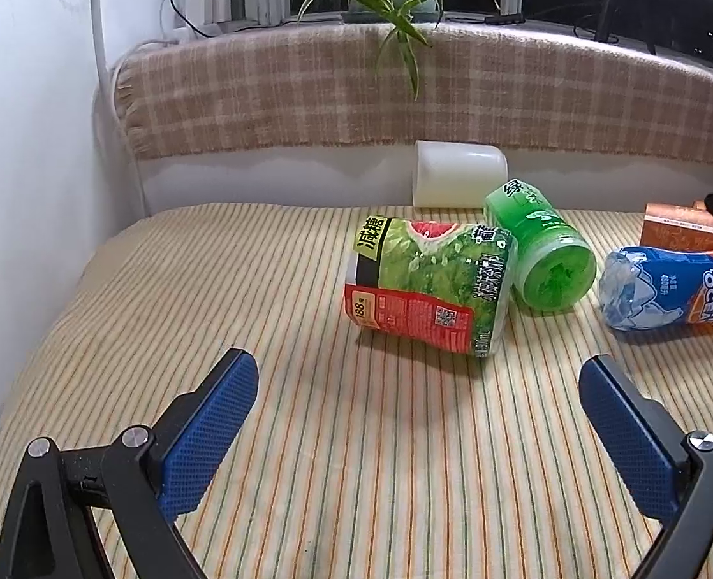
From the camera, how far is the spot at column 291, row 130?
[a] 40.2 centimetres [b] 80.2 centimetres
a

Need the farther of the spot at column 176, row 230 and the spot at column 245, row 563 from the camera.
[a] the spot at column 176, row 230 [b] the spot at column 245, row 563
a

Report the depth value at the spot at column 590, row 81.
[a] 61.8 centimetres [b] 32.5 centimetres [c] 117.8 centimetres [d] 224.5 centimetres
b

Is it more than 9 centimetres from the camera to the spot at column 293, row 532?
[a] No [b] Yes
b

